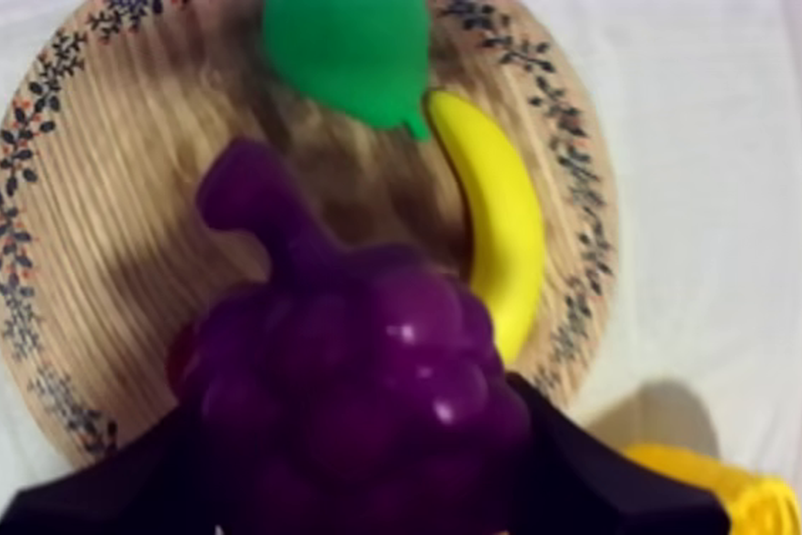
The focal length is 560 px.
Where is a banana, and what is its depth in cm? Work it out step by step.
Position in the image: (502, 228)
Edges: (469, 102), (527, 337)
Span in the image = sqrt((527 - 469)**2 + (337 - 102)**2) = 242 px
Actual span ~ 10.6 cm
Distance = focal length * actual span / span in the image = 560 * 10.6 / 242 = 24.5 cm
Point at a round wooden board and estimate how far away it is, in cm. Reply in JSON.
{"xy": [61, 256], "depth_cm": 20.9}
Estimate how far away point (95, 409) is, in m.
0.219
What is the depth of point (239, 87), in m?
0.224
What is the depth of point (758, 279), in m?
0.319
